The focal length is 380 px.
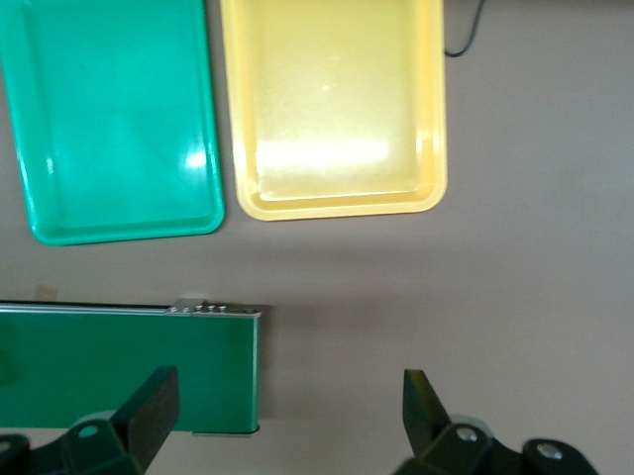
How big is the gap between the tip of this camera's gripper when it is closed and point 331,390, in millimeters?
409

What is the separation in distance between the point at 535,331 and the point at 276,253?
1.240 ft

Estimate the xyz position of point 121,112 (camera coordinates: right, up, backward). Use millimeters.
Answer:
(-259, 166, -497)

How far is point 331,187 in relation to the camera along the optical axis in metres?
0.511

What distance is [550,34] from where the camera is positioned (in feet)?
1.610

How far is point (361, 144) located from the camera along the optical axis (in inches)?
19.85

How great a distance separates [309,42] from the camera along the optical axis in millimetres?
488

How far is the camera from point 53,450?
0.103 m

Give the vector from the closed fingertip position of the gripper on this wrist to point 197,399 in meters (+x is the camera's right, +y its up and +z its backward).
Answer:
(-0.140, -0.139, -0.308)

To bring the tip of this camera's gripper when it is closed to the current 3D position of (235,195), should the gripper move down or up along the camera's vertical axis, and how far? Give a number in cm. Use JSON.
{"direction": "up", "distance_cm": 11.8}

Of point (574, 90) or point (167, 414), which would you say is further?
point (574, 90)

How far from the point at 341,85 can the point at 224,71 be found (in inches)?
5.96

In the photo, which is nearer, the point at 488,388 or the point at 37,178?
the point at 37,178

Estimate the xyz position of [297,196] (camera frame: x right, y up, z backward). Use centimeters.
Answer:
(-2.9, 5.7, -51.2)

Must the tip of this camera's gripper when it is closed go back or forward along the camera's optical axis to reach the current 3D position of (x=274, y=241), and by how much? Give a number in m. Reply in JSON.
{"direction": "forward", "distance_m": 0.354}

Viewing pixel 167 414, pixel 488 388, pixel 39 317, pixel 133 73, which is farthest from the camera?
pixel 488 388

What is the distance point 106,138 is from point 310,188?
0.276 meters

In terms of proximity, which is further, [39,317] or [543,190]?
[543,190]

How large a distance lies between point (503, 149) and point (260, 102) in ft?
1.074

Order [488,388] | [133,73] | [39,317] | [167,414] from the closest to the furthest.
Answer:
[167,414] < [39,317] < [133,73] < [488,388]

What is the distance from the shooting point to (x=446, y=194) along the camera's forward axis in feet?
1.682

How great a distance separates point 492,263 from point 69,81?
61.1 centimetres

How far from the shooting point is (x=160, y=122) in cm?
49.8

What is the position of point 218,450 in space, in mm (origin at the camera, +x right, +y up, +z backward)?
(-146, -307, -551)

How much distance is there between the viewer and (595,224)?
0.519m

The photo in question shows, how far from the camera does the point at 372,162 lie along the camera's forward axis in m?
0.507

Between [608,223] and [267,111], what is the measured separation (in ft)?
1.592
